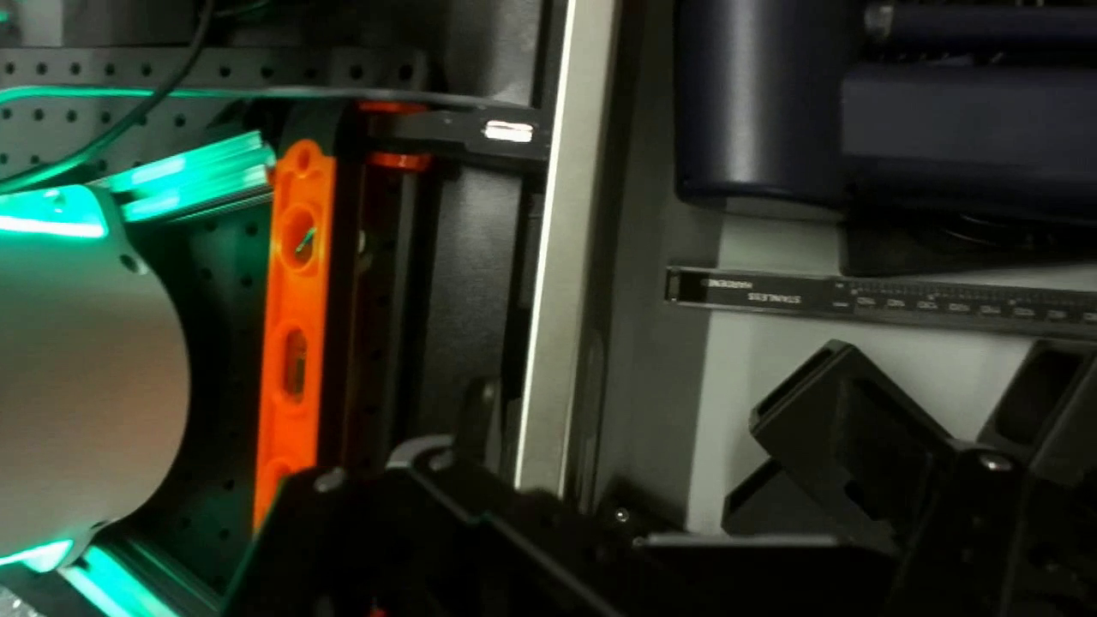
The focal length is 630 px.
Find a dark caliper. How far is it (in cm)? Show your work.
Pixel: (883, 301)
Edge pixels: (880, 323), (883, 278)
Span in pixels = sqrt((883 - 880)^2 + (323 - 278)^2) = 45 px
True span: about 1.7 cm
Distance = focal length * true span / span in pixels = 630 * 1.7 / 45 = 23.8 cm
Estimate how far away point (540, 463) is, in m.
0.185
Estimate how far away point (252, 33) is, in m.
0.311
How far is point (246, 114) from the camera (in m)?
0.279
